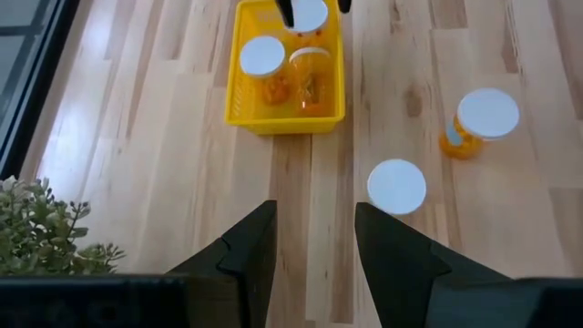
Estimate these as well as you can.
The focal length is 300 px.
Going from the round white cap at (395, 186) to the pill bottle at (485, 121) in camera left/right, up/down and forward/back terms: 0.076 m right, 0.053 m up and 0.006 m forward.
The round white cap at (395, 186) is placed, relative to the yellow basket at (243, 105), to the right in this shot.
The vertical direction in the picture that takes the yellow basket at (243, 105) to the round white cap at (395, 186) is down.
